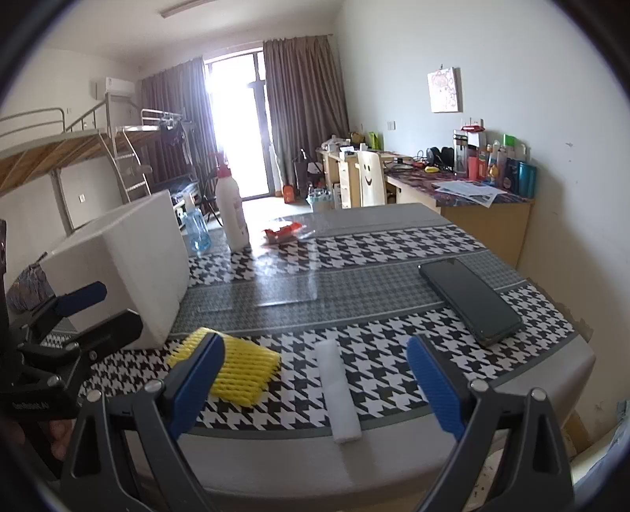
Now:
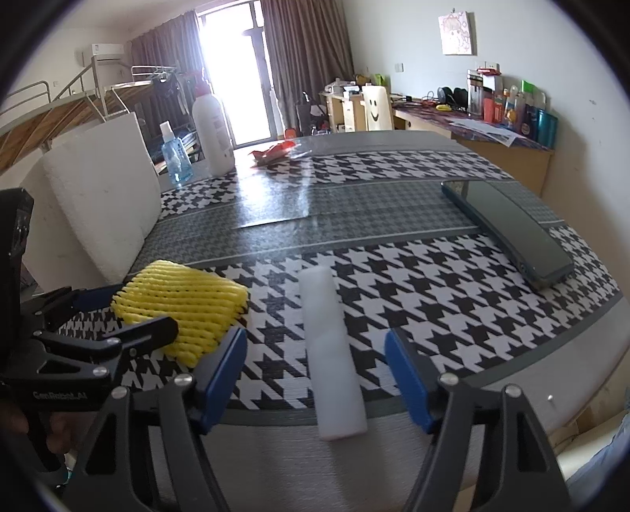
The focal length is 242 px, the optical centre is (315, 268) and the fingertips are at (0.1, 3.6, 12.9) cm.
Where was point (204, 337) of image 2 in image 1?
[252, 385]
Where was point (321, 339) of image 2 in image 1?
[332, 386]
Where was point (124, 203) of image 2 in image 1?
[164, 274]
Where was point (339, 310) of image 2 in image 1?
[342, 368]
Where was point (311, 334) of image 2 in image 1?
[325, 383]
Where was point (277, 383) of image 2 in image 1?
[305, 413]
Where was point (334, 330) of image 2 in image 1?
[339, 380]
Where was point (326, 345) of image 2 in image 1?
[335, 389]
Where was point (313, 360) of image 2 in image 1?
[327, 398]
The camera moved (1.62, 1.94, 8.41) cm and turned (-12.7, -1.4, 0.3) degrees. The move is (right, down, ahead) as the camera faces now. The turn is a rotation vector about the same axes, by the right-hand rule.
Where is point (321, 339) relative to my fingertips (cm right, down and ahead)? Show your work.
Same point in image 1: (332, 386)
Lens distortion: small
Without the rotation = (332, 386) rotated by (12.7, 1.4, -0.3) degrees = (337, 325)
Shift in x = 337 − 321 = 16 px
Pixels from centre = 337 − 315 = 22 px
Depth = (focal length × move right − pixels from centre × move ahead) / shift = (242 × 1.62 − 22 × 8.41) / 16 = (392.04 − 185.02) / 16 = 207.02 / 16 = 12.9 cm
Right of the camera = (x − centre x) × depth / focal length = (321 − 315) × 12.9 / 242 = 0.3 cm
Down from the camera = (y − centre y) × depth / focal length = (339 − 268) × 12.9 / 242 = 3.8 cm
From the fingertips = (right, down, depth) − fingertips = (0.3, 3.8, 12.9) − (0.1, 3.6, 12.9) = (0.2, 0.2, 0.0) cm
Would closing now pinch that exact spot? yes
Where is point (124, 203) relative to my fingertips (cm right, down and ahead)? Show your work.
Same point in image 1: (164, 274)
Lens distortion: too large to triangulate
Depth by eye ≈ 20.2 cm
Right of the camera ≈ -21.7 cm
Down from the camera ≈ -7.4 cm
From the fingertips = (right, down, depth) − fingertips = (-21.7, -7.4, 20.2) − (0.1, 3.6, 12.9) = (-21.8, -11.0, 7.3) cm
Would closing now pinch that exact spot? no
